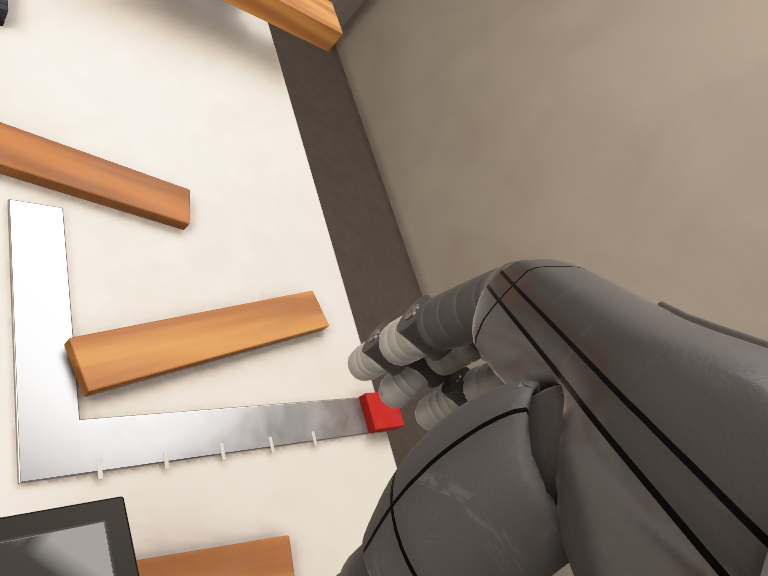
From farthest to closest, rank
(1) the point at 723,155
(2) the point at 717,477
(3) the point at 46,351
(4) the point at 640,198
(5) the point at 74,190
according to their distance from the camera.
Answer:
(4) the point at 640,198, (1) the point at 723,155, (5) the point at 74,190, (3) the point at 46,351, (2) the point at 717,477

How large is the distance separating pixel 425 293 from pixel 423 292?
12 millimetres

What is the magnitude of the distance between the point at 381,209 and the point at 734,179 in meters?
1.303

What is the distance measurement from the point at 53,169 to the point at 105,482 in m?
0.328

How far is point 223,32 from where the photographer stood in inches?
37.17

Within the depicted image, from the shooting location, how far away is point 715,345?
67mm

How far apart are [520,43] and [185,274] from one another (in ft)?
5.976

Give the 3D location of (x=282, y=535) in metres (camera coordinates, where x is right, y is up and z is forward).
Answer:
(-0.106, -0.258, 0.587)

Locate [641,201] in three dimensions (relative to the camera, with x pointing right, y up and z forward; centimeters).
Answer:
(78.6, 26.4, 172.1)

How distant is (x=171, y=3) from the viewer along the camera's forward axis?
88.8 centimetres

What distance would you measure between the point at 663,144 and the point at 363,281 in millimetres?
1080

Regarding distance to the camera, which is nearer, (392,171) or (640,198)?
(640,198)

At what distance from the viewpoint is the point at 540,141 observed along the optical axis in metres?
1.983

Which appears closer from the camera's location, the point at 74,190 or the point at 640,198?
the point at 74,190

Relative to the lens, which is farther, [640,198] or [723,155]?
[640,198]

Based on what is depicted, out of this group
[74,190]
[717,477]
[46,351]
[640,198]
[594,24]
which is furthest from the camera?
[594,24]

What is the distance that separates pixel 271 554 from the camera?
0.554 m

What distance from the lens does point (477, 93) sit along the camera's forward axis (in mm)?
2195

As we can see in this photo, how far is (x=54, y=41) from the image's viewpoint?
0.696m

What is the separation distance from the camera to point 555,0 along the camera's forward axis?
6.515ft

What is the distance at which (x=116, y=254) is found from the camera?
2.014ft

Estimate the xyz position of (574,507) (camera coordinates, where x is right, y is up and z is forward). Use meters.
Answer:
(0.022, -0.025, 0.065)

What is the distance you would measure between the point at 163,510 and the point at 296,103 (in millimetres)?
2094
